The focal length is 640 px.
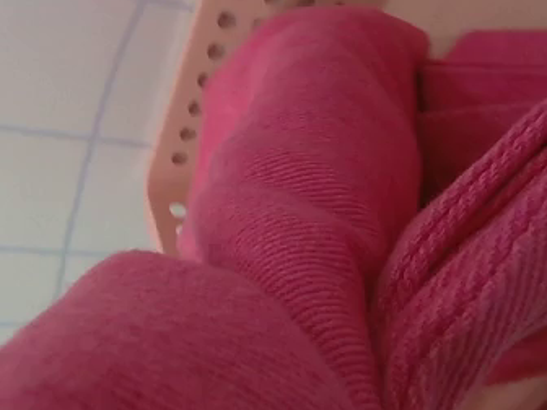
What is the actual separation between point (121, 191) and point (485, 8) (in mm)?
191

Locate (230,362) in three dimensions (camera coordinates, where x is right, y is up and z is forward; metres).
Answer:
(-0.005, -0.017, 0.070)

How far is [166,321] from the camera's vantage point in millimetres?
73

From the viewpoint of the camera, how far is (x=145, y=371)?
0.067 metres

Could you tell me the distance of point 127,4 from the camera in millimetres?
258

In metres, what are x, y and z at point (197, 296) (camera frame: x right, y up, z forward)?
(-0.009, -0.011, 0.079)

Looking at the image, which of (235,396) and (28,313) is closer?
(235,396)

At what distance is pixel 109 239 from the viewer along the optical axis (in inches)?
13.42

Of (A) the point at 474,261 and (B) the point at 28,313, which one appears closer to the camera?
(A) the point at 474,261

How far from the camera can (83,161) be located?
302mm

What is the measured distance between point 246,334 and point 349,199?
4.2 centimetres

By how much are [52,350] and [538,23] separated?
174mm

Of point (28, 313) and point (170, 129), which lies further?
point (28, 313)

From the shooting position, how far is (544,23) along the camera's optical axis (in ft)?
0.625

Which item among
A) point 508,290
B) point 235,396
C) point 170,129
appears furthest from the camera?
point 170,129

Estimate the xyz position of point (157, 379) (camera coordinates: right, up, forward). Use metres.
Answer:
(-0.012, -0.018, 0.066)

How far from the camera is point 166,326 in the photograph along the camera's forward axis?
73 mm

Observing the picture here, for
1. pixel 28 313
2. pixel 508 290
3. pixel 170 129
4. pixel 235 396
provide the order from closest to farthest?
1. pixel 235 396
2. pixel 508 290
3. pixel 170 129
4. pixel 28 313

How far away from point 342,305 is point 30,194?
25.0 centimetres

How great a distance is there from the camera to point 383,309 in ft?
0.313

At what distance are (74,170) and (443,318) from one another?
0.807ft

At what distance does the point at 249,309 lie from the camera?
0.078 metres

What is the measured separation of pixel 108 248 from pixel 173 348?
0.937 feet
